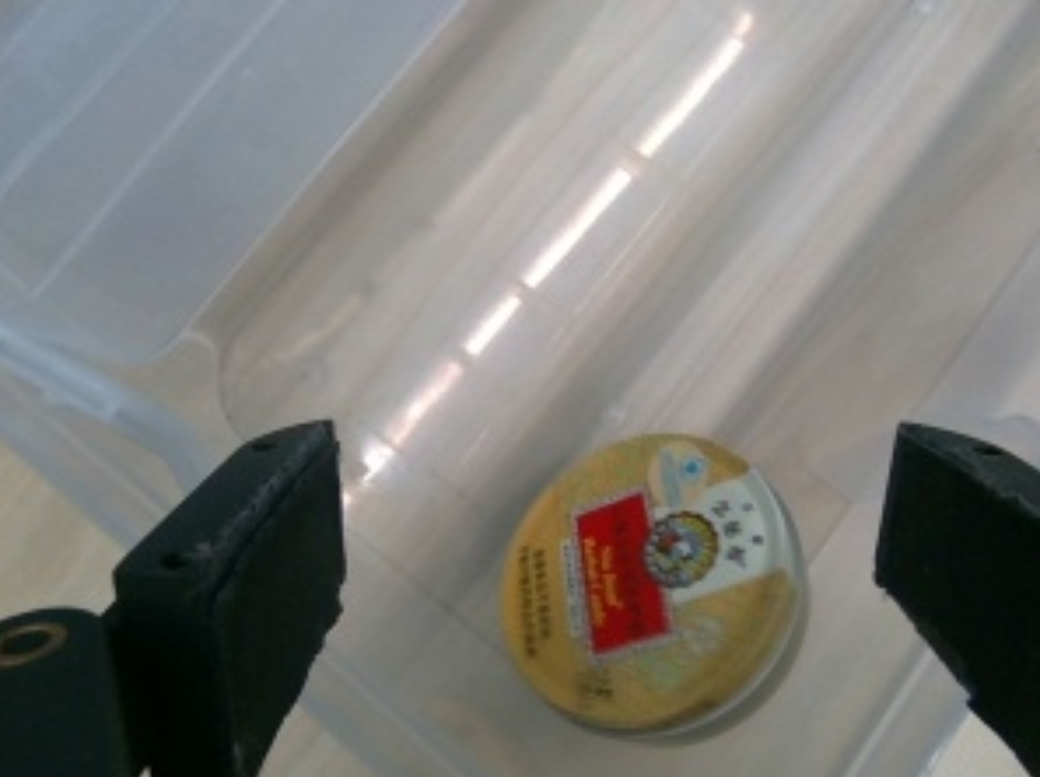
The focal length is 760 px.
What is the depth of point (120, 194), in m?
0.24
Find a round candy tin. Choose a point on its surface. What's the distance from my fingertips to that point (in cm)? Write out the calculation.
Where the fingertips would meet: at (611, 470), depth ≈ 11.4 cm
Round candy tin: at (653, 593), depth ≈ 16.9 cm
Ahead = object depth − fingertip depth = 16.9 − 11.4 = 5.5 cm
Right of the fingertips ≈ 1.4 cm
Down from the fingertips ≈ 3.1 cm
Distance = √(ahead² + right² + down²) = √(5.5² + 1.4² + 3.1²) = 6.5 cm
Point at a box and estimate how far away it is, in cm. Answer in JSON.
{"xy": [512, 232], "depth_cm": 23.3}
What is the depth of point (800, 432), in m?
0.21
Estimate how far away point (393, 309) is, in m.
0.23
